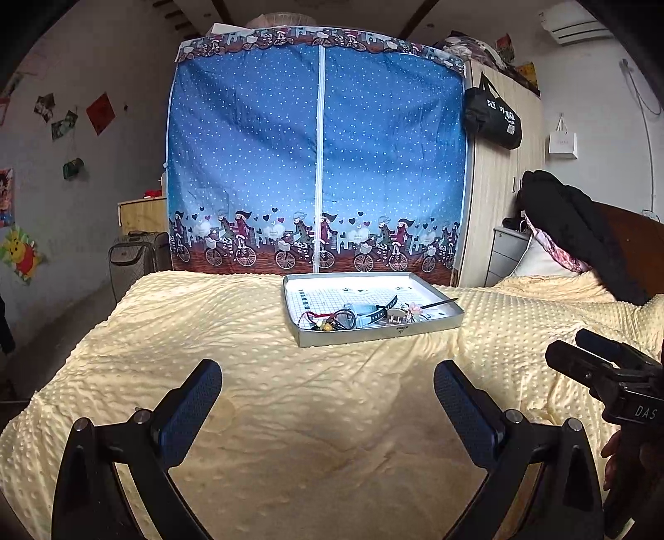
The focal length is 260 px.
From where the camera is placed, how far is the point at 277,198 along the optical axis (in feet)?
3.487

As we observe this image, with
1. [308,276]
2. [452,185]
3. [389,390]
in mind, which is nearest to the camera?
[389,390]

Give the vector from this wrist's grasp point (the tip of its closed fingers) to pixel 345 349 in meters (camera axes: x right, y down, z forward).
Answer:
(0.029, 0.062, 0.272)

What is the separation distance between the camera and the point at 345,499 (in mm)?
146

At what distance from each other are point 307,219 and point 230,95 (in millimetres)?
734

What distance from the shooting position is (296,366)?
1.117ft

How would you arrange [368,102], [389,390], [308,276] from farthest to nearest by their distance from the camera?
[368,102]
[308,276]
[389,390]

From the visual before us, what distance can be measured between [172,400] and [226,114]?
1.269m

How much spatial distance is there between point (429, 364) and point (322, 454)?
0.819 ft

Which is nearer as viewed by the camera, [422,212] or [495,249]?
[422,212]

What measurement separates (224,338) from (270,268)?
2.849 feet

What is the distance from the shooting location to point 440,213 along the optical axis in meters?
1.151

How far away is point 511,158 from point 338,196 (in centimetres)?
113.1

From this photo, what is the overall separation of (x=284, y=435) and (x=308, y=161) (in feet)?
3.511

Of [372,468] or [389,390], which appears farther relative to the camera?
[389,390]

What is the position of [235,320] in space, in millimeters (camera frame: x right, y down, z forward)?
(-160, 53, 420)

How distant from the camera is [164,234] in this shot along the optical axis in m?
1.175

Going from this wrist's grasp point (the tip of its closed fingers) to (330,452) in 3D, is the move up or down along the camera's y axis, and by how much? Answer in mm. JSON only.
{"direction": "down", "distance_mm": 116}

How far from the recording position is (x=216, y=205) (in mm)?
1059

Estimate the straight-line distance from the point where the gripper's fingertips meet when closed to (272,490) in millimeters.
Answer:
135

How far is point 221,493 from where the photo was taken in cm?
14.5

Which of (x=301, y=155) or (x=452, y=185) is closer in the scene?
(x=301, y=155)

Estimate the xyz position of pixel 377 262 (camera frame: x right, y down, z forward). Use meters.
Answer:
(0.238, -0.128, 1.206)

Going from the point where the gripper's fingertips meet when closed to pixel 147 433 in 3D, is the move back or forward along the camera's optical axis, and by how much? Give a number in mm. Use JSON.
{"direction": "back", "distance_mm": 76}

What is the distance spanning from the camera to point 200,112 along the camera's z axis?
90.0 cm

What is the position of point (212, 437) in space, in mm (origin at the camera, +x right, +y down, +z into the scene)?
(-116, 149, 207)

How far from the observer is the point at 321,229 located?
1.114m
